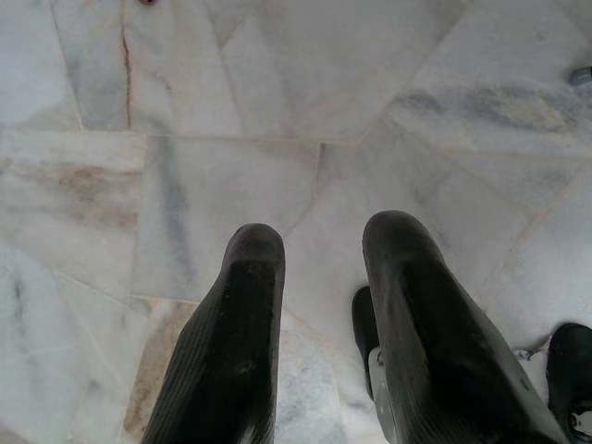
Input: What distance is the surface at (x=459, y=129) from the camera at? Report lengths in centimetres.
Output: 64.7 cm
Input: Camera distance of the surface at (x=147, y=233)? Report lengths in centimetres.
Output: 72.3 cm
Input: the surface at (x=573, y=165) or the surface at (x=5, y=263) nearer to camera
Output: the surface at (x=573, y=165)
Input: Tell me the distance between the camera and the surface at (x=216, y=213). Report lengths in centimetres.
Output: 70.3 cm
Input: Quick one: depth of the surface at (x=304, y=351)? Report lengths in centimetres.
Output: 65.2 cm
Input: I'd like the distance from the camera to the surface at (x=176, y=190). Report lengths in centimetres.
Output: 72.0 cm
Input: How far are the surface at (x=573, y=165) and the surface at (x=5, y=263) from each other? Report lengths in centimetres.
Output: 108.9 cm
